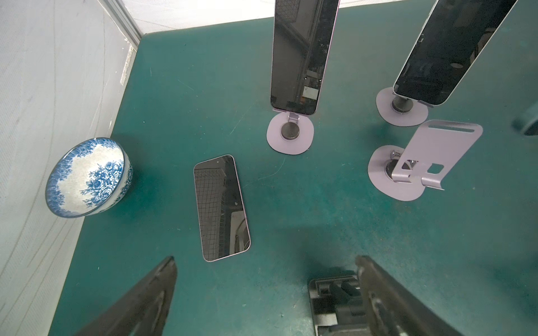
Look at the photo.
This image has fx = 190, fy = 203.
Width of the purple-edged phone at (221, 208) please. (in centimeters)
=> About 7.1 cm.
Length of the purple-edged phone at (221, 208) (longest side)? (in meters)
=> About 0.149 m.
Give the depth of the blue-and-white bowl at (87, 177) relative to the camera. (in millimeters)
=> About 320 mm.
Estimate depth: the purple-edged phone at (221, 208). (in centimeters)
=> About 29.0 cm.
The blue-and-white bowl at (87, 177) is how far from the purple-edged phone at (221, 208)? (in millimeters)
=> About 241 mm.
